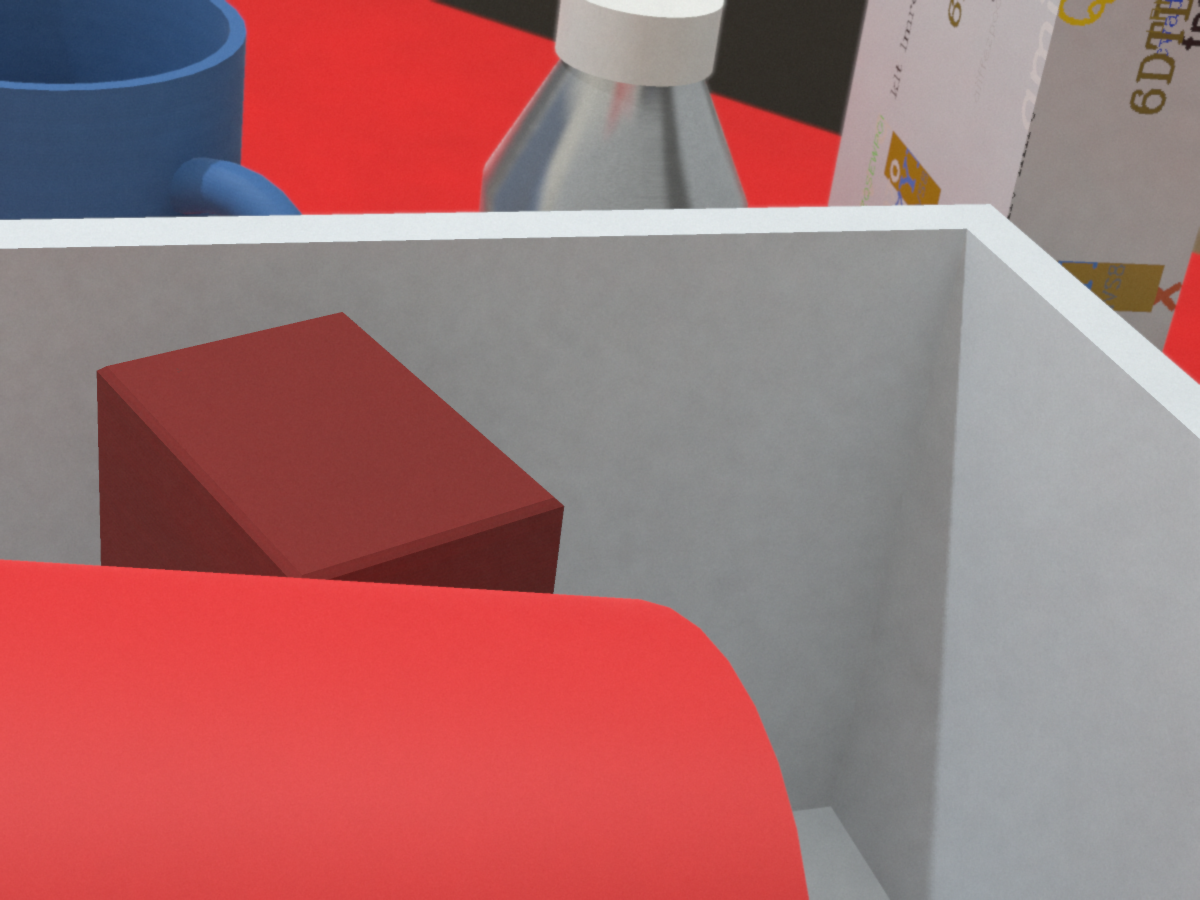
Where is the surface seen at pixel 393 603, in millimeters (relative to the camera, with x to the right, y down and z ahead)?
(-17, 13, 171)

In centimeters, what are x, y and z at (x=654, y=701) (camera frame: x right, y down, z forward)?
(0.4, 2.1, 16.7)

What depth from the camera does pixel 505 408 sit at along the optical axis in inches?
12.14

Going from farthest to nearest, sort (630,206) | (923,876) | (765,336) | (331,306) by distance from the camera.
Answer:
(630,206), (923,876), (765,336), (331,306)

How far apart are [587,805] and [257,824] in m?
0.027

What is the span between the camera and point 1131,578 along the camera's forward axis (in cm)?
28.2

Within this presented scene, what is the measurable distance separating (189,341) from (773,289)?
89mm

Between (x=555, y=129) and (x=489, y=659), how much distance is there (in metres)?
0.225

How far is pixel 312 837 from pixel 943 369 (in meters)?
0.202

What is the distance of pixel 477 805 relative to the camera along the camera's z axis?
0.501 feet

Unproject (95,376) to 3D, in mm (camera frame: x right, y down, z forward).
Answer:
(-70, -10, 284)

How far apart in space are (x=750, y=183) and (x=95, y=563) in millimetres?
384

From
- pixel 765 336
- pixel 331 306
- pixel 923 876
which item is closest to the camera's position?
pixel 331 306

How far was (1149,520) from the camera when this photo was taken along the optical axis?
0.911 ft

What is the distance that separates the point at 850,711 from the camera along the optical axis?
365mm

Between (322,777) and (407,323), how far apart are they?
15.3cm

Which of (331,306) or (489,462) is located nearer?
(489,462)

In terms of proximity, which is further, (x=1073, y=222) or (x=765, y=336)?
(x=1073, y=222)

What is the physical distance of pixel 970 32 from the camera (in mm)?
377

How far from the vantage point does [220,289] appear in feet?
0.928

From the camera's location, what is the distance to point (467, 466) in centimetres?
23.3

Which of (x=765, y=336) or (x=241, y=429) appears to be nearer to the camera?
(x=241, y=429)

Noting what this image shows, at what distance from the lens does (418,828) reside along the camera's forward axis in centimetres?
14.9
